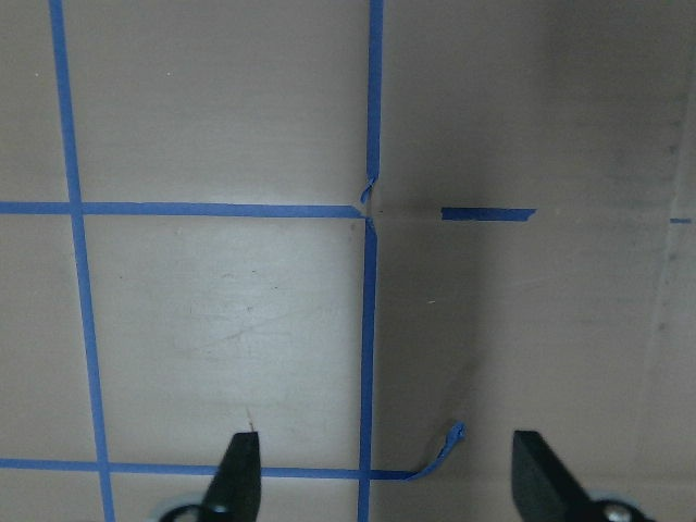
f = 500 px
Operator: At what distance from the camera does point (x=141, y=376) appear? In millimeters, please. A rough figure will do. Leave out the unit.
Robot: 444
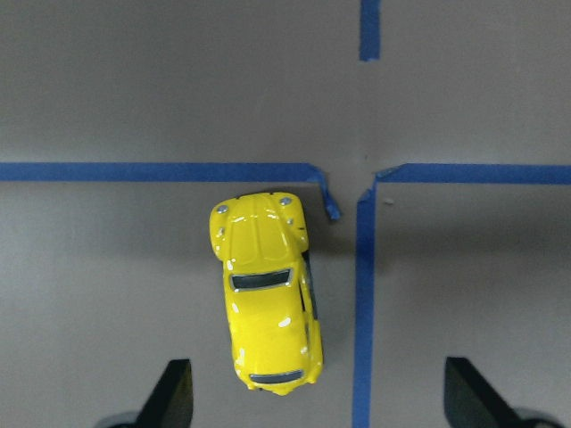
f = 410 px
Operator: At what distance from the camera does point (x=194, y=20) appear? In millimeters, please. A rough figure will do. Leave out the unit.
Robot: 207
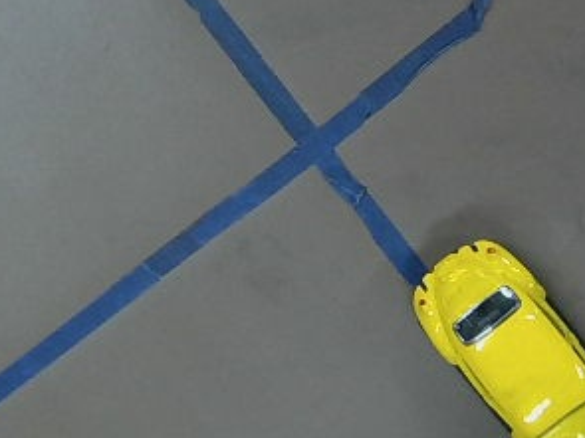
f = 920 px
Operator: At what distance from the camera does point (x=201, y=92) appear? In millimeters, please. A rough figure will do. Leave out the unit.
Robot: 336
